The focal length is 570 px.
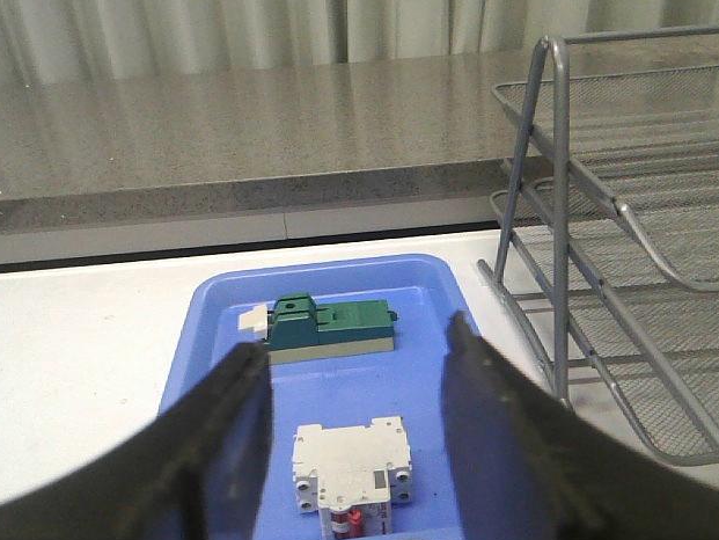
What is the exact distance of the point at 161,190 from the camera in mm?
653

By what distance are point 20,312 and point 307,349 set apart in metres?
0.338

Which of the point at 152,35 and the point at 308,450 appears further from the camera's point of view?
the point at 152,35

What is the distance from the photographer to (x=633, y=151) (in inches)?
19.79

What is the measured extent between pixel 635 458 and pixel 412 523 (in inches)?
13.06

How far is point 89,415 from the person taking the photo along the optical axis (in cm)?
48.4

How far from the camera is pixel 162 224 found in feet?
2.225

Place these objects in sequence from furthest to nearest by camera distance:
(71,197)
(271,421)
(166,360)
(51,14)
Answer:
(51,14)
(71,197)
(166,360)
(271,421)

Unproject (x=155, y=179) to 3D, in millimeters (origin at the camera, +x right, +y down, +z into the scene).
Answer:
(-242, -108, 672)

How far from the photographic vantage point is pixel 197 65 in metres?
1.173

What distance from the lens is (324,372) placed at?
0.504 meters

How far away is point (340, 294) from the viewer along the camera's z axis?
1.984 ft

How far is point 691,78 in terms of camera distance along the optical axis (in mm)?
579

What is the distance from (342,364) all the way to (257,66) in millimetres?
853

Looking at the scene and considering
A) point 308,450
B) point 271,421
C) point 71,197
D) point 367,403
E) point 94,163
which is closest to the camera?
point 271,421

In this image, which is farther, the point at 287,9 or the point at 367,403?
the point at 287,9

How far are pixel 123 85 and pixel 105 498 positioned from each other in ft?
3.965

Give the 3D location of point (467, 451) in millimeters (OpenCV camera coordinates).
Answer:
(20, 34, 108)

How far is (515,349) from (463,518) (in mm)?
426

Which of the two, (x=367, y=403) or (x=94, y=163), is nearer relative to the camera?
(x=367, y=403)

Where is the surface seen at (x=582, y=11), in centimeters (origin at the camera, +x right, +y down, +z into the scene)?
(47.9, -55.5, 120.4)

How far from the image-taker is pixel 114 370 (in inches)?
20.89

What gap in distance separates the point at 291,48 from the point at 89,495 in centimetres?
123.8
